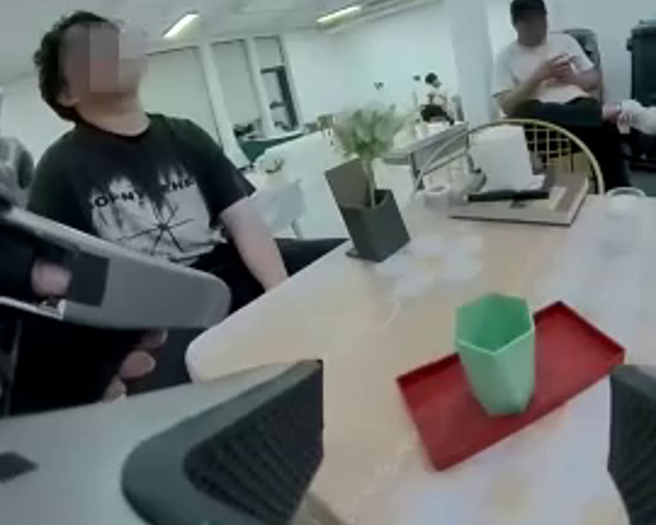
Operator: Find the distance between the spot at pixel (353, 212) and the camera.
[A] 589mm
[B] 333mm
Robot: [A]
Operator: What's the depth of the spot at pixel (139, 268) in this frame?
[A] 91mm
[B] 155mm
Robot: [B]
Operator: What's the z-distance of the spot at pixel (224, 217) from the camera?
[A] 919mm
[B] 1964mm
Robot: [A]
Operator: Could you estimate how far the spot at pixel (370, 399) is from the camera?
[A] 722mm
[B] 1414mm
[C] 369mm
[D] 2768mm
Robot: [C]
